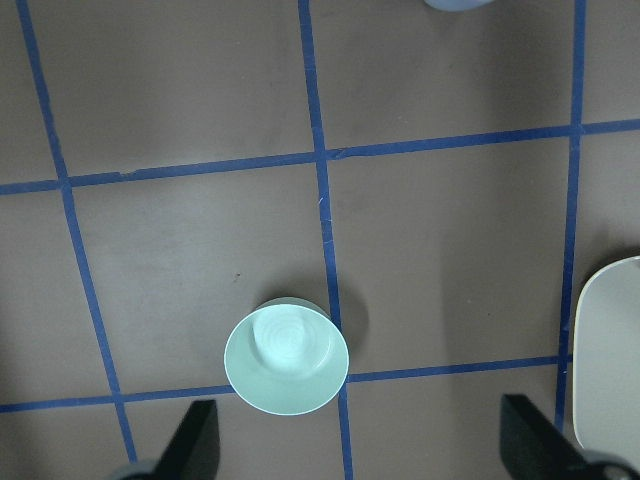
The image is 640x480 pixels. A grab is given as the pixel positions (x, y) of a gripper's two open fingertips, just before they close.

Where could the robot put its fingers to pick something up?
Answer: [[219, 337], [255, 342]]

